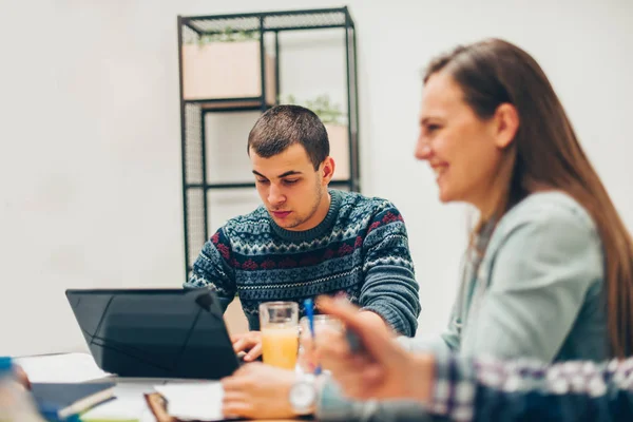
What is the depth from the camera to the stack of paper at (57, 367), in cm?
135.3
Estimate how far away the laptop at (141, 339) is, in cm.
113.0
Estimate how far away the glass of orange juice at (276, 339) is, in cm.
125.1
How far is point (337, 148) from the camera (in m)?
2.768
